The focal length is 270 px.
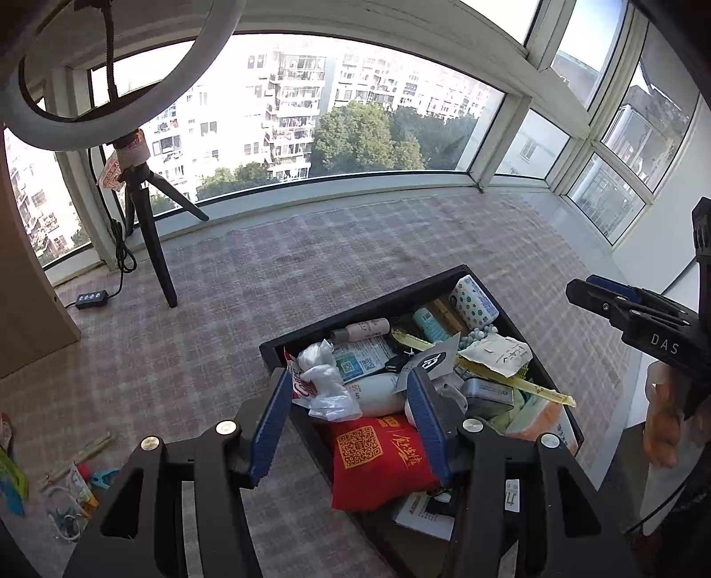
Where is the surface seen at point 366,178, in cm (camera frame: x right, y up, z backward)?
(3.3, 25.8, -53.3)

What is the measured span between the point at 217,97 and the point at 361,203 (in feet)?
1.08

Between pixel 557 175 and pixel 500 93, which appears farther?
pixel 557 175

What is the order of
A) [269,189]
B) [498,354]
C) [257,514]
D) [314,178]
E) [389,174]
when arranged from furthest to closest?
1. [389,174]
2. [314,178]
3. [269,189]
4. [498,354]
5. [257,514]

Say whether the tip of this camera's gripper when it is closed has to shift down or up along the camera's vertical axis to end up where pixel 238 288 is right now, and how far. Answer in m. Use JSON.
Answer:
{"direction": "up", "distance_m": 0.052}

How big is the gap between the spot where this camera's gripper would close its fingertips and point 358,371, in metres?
0.16

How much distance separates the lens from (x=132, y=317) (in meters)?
0.28

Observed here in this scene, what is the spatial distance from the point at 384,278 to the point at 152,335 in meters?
0.34

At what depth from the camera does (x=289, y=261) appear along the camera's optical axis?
1.272ft

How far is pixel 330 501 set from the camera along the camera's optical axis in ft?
0.73

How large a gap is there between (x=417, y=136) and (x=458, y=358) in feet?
1.56

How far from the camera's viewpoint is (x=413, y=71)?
1.173 ft

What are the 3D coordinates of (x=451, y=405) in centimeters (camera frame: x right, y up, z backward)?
(3.5, -3.7, -8.7)

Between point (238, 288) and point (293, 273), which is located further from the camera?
point (293, 273)

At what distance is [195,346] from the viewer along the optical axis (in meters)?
0.29

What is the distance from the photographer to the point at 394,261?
43.2cm

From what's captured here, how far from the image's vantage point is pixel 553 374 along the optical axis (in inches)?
14.56

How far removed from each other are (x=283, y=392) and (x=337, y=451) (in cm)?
14.6

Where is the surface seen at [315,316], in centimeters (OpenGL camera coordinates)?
(-4.6, -1.9, -34.5)

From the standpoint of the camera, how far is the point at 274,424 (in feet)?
0.29

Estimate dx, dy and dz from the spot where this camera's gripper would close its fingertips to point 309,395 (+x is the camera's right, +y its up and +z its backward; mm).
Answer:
(-39, -53, -114)

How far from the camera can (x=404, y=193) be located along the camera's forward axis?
563 millimetres

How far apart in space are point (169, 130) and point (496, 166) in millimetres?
769

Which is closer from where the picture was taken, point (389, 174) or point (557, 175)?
point (389, 174)

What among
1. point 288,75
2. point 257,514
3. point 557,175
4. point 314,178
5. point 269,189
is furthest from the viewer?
point 557,175

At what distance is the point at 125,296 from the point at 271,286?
0.23 meters

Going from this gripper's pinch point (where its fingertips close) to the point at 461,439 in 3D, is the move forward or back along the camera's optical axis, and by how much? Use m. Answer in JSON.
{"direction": "back", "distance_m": 0.060}
